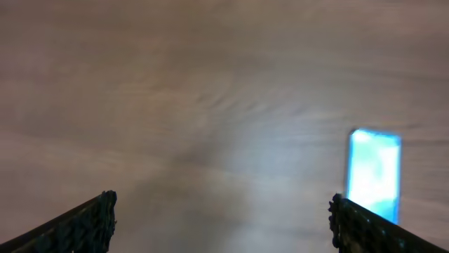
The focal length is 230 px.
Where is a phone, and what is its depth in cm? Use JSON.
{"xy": [373, 181], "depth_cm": 35.3}
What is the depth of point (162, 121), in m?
0.388
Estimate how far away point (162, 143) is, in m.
0.380
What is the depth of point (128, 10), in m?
0.436
